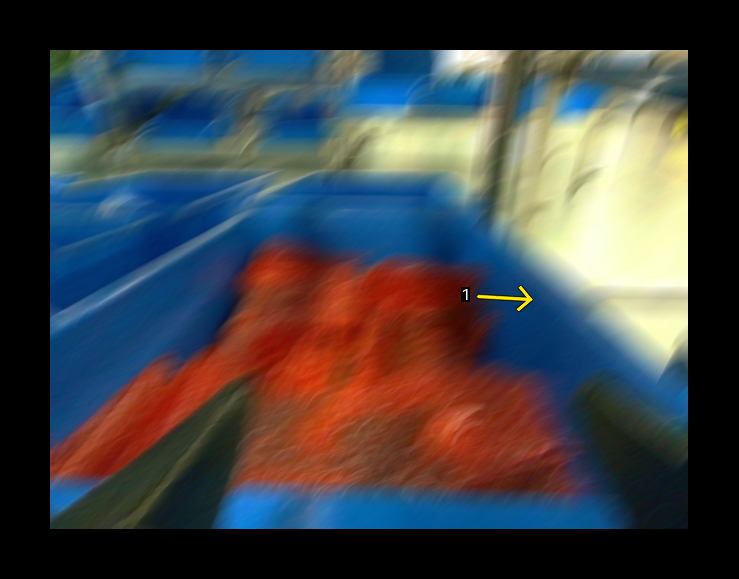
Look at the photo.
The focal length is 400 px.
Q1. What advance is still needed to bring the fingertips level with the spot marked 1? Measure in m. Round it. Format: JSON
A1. {"answer_m": 0.23}

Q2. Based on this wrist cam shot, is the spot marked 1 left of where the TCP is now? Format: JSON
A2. {"answer": false}

